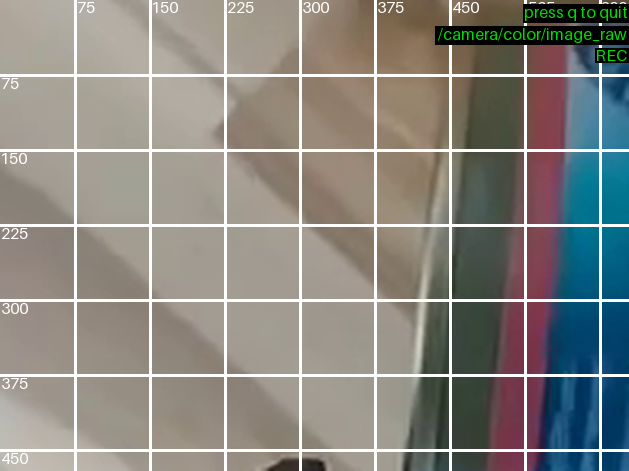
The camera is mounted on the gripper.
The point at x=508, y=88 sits 0.11 m from the camera.
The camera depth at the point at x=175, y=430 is 0.21 m.
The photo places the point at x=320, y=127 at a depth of 0.18 m.
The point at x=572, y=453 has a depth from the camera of 0.09 m.
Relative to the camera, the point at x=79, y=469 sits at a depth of 0.22 m.
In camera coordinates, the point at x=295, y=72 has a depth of 0.17 m.
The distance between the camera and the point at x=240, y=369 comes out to 0.20 m.
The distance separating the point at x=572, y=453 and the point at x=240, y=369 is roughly 0.11 m.
